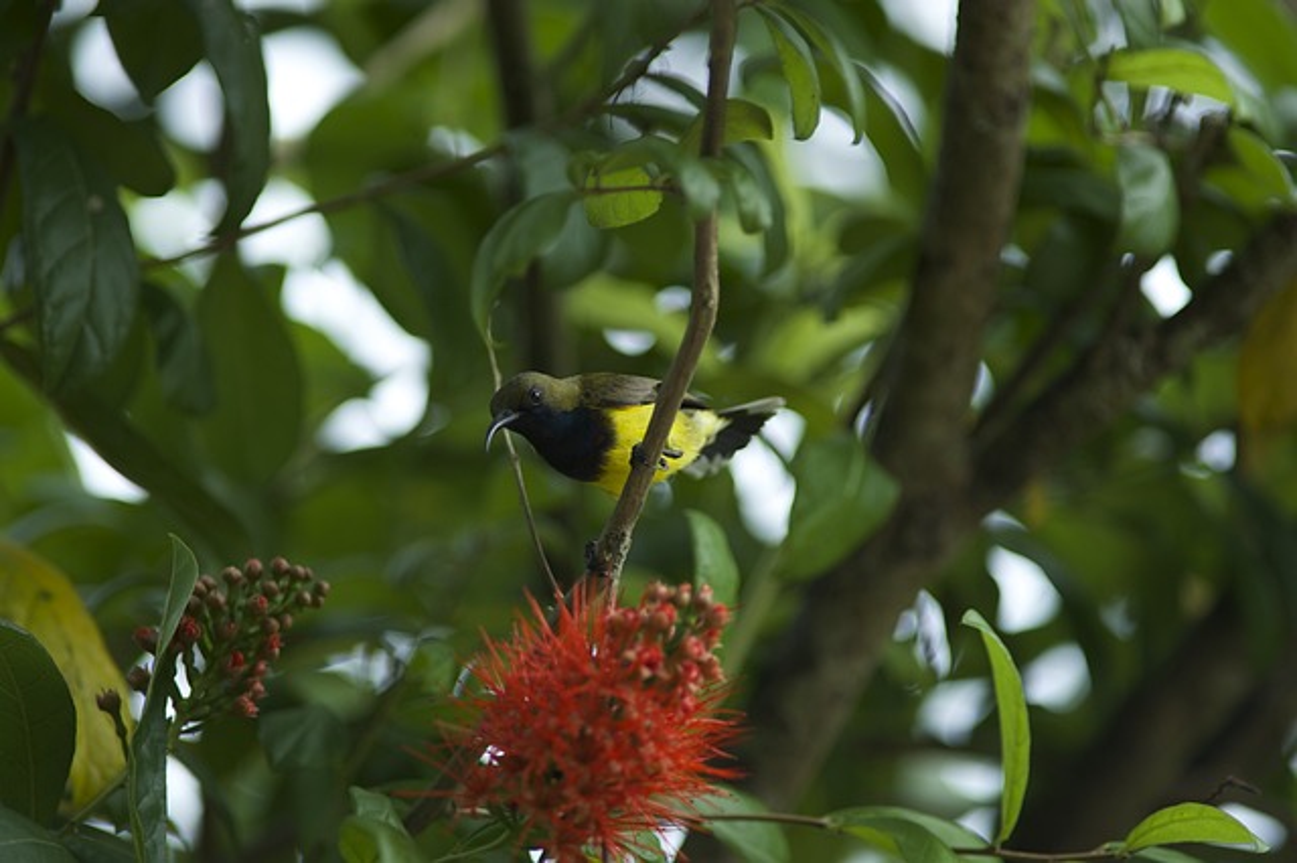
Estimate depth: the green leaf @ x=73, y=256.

89.3 cm

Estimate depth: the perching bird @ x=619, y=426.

102.1 cm

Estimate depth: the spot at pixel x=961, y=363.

104.4 cm

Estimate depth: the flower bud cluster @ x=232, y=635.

78.5 cm

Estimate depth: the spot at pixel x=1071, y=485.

126.0 cm

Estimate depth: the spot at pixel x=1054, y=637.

126.0 cm

